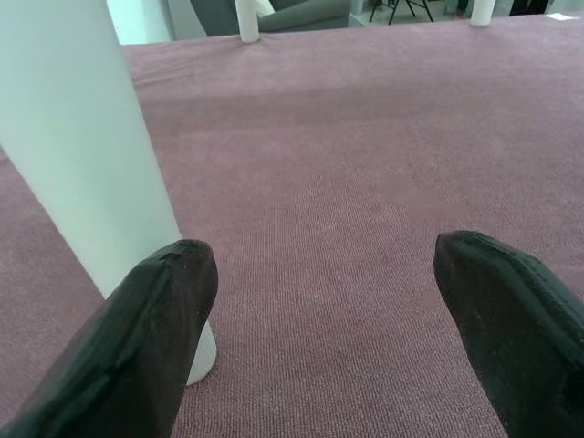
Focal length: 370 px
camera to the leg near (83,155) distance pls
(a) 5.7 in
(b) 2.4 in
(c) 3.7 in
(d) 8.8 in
(c) 3.7 in
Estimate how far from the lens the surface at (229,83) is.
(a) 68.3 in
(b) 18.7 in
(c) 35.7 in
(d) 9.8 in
(b) 18.7 in
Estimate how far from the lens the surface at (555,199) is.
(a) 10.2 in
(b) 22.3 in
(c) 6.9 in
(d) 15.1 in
(a) 10.2 in
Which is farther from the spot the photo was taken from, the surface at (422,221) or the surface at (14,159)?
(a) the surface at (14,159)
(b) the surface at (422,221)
(b) the surface at (422,221)
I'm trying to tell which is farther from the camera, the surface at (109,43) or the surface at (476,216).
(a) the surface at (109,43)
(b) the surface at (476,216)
(b) the surface at (476,216)
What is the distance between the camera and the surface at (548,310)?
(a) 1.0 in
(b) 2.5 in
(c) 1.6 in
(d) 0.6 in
(b) 2.5 in
